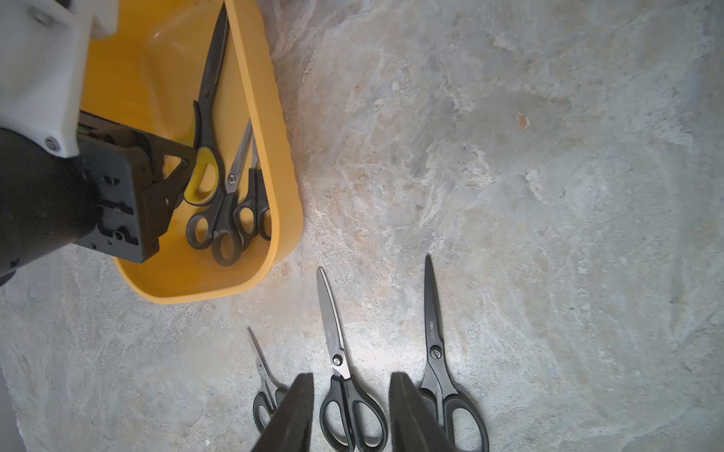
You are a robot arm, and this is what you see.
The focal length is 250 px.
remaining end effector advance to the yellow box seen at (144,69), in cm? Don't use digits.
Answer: twenty-four centimetres
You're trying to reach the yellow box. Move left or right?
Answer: left
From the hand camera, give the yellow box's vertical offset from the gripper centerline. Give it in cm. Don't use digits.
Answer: up twelve centimetres
